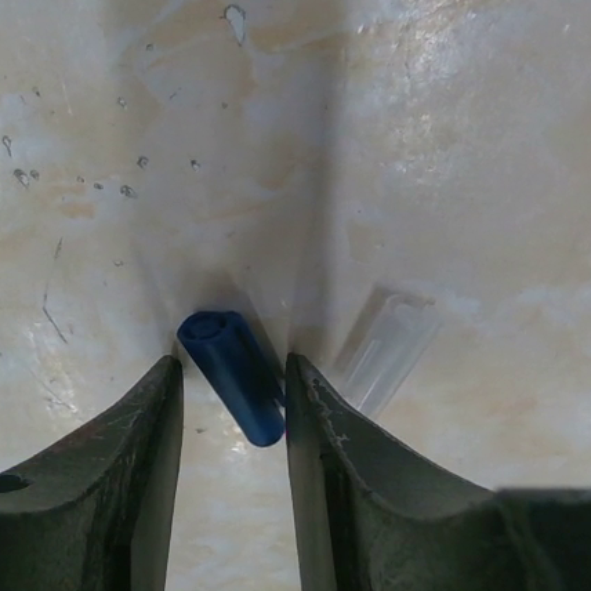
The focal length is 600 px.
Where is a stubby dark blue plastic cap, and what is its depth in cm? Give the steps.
Position in the image: (214, 337)
Opposite edges: (215, 391), (264, 357)
Size in pixels = sqrt((264 - 215)**2 + (391 - 357)**2) = 60 px
Physical size ~ 1.4 cm
Distance = focal length * physical size / size in pixels = 600 * 1.4 / 60 = 14.0 cm
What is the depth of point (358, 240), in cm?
12.7
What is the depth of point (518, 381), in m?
0.152
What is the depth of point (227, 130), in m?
0.112
